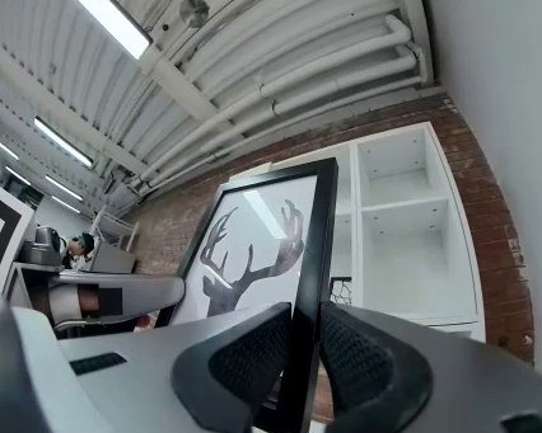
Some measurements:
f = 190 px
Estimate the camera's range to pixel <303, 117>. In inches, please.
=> 52.4 in
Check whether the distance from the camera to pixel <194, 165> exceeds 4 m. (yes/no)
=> no
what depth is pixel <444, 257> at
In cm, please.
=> 48.5 cm
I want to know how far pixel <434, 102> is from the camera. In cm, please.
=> 83.6 cm
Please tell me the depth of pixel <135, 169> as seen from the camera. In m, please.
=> 2.904 m
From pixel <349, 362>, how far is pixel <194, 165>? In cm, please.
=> 238.6 cm
